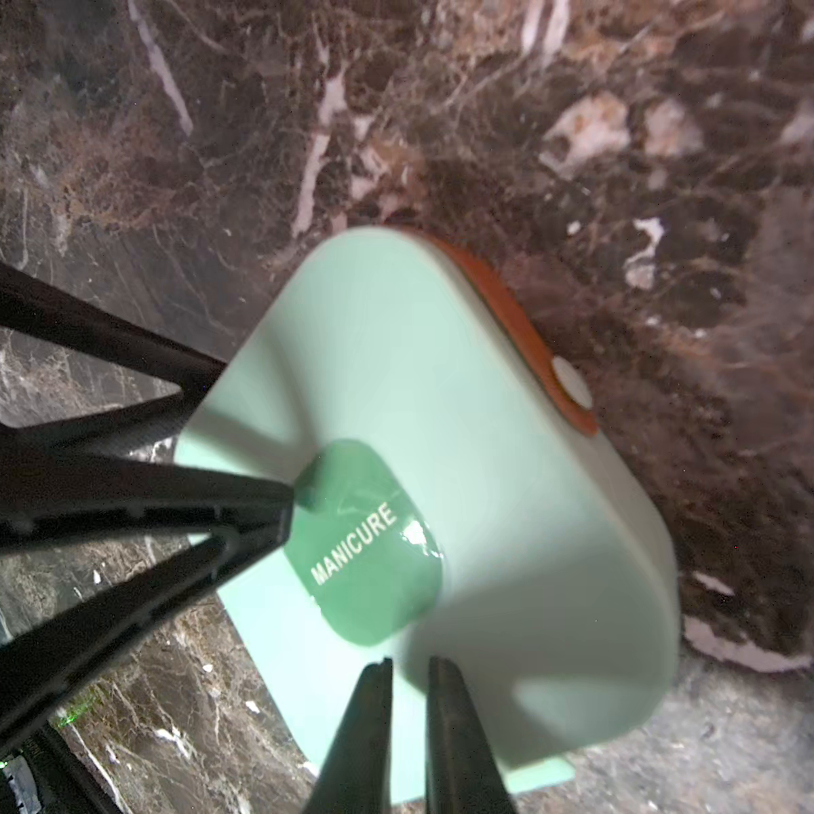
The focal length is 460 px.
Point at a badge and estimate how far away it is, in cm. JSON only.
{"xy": [367, 542], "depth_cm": 10.2}
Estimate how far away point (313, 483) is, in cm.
10.7
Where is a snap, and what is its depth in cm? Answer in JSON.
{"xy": [572, 381], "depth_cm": 9.1}
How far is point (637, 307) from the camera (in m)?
0.093
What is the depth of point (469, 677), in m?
0.093
